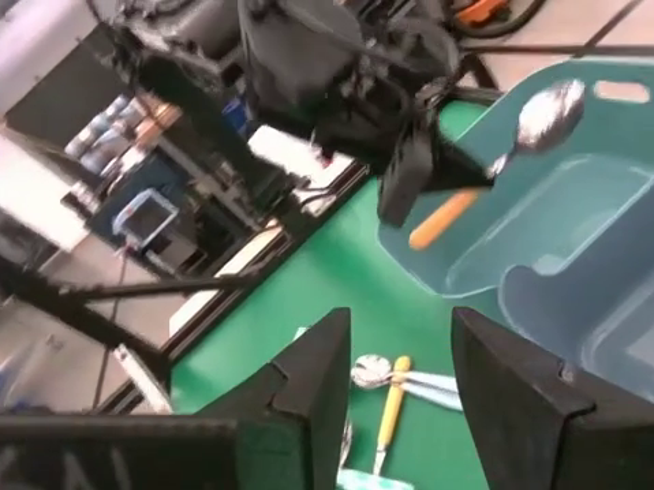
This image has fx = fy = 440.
Question: Which one's nearer, the surface at (549, 30) or the surface at (150, 85)?
Answer: The surface at (150, 85)

Question: Which one's nearer, the surface at (67, 231) or the surface at (33, 298)?
Answer: The surface at (33, 298)

Question: Which one's nearer, the surface at (47, 361) or the surface at (276, 21)?
Answer: The surface at (276, 21)

Question: How far off is the surface at (549, 30) from the surface at (67, 231)? Roughly is fine.
Answer: 4.88 m

